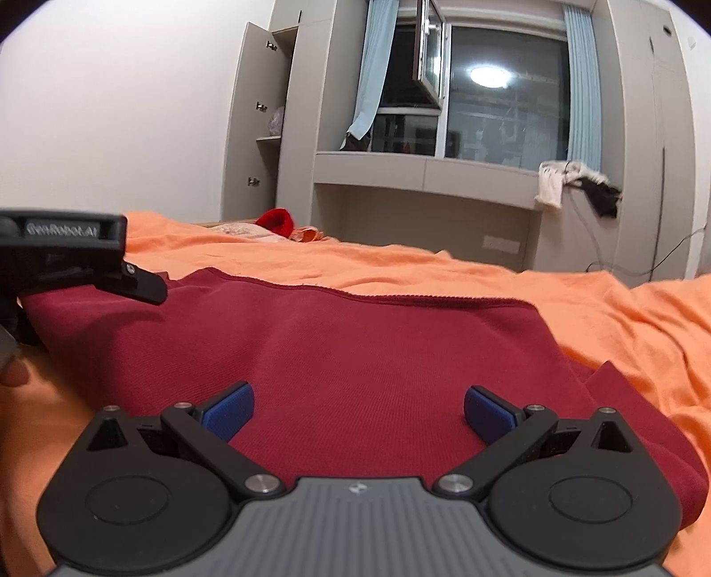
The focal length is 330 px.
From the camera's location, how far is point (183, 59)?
4.504 feet

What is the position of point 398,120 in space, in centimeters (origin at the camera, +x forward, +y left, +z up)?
(248.0, -33.6, 164.8)

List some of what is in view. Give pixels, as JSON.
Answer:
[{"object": "window ledge", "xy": [427, 171]}]

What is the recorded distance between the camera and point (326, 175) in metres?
2.034

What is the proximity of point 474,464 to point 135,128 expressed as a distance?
209.7 cm

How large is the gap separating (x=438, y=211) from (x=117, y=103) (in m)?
2.299

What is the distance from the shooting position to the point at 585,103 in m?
1.602

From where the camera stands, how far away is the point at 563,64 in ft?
5.974

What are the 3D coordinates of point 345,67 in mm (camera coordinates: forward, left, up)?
(1995, 113, 1861)

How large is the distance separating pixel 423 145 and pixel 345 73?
2.927 ft

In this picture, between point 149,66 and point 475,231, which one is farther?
point 475,231

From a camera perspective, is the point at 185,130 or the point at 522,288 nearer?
the point at 522,288

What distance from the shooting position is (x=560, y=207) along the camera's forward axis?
1.457 m

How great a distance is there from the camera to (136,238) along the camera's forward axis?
597 millimetres

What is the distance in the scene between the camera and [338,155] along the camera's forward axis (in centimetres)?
196.9

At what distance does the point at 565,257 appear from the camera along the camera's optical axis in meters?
1.591

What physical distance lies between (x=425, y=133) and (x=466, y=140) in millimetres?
358

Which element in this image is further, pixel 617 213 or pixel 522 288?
pixel 617 213
